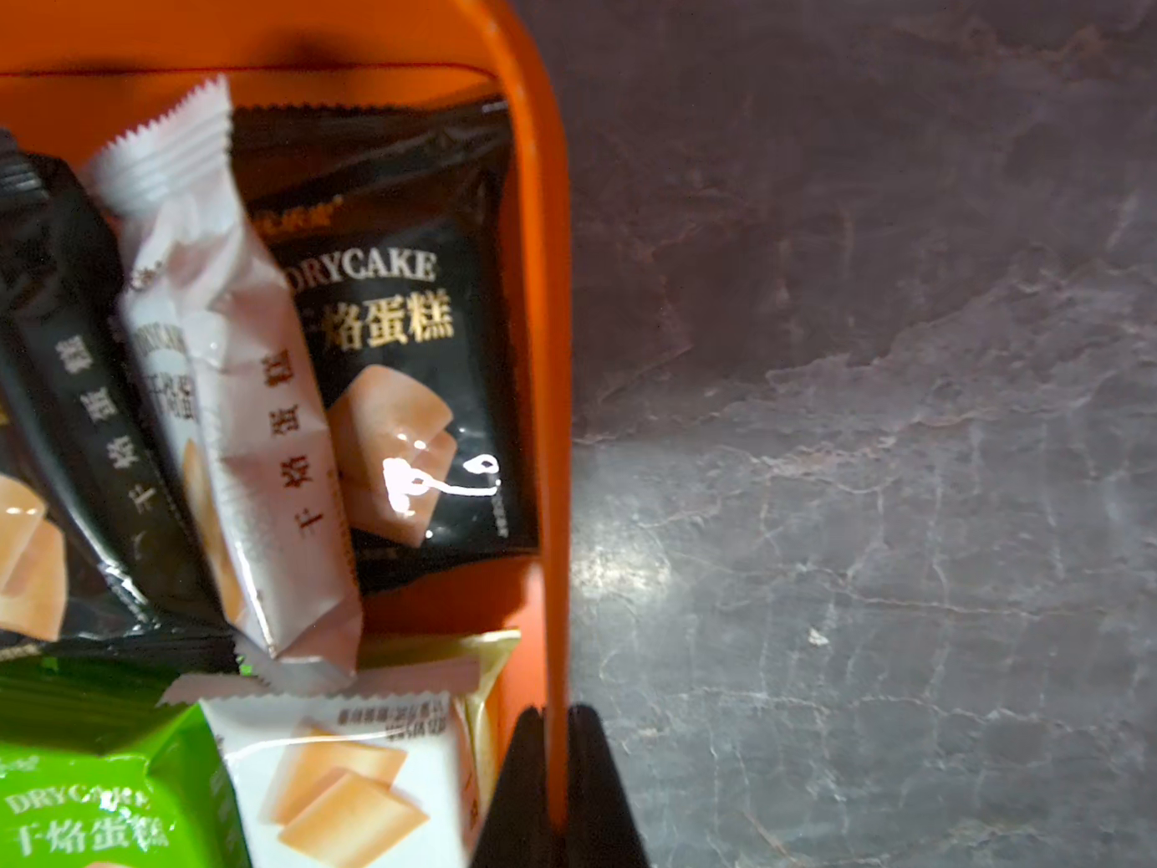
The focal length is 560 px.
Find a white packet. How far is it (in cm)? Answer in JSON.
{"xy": [207, 313], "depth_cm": 8.3}
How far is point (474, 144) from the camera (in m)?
0.099
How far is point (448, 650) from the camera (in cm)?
11.2
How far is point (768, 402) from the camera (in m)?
0.144
